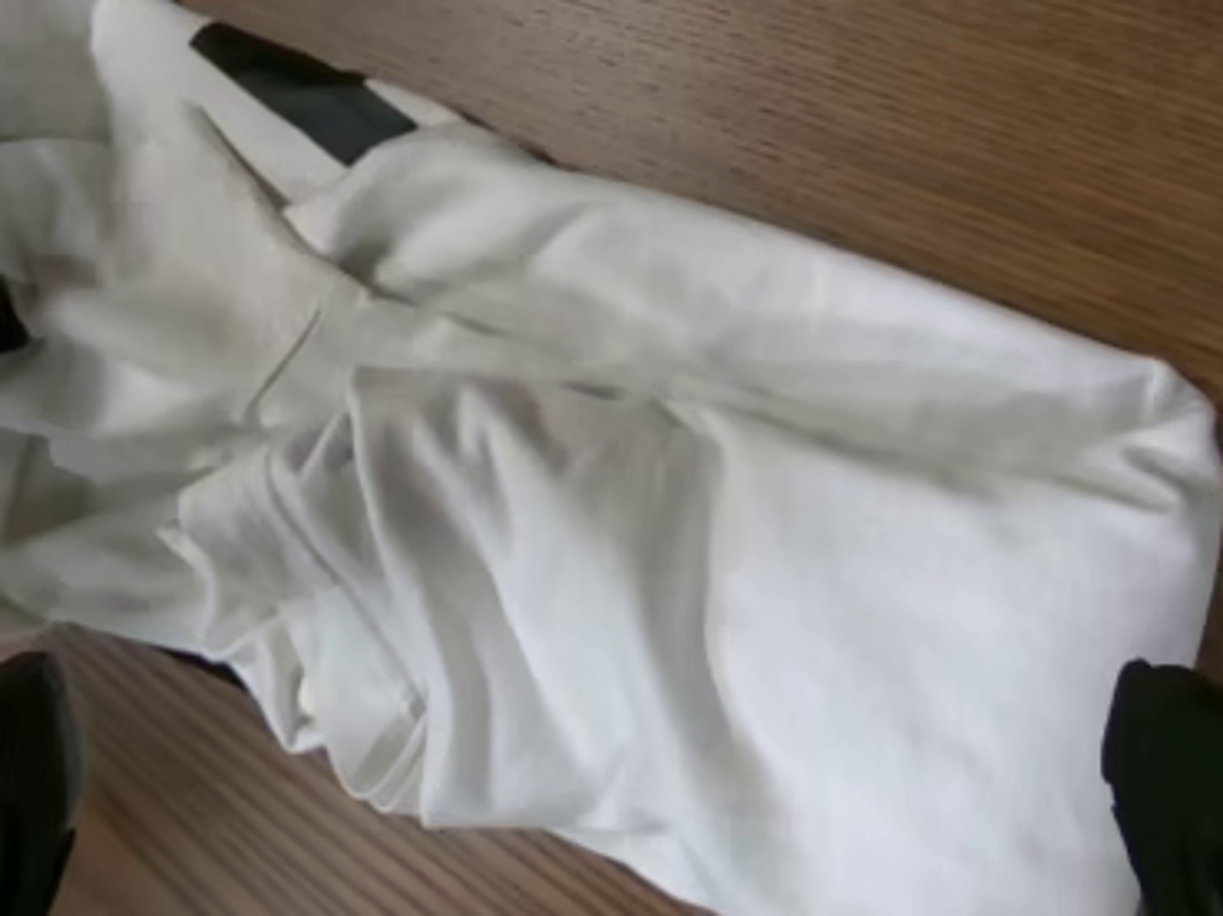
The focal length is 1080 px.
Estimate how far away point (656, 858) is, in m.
0.25
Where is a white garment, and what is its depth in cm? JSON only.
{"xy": [666, 530], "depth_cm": 23.1}
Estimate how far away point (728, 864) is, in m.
0.23
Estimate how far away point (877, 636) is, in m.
0.22
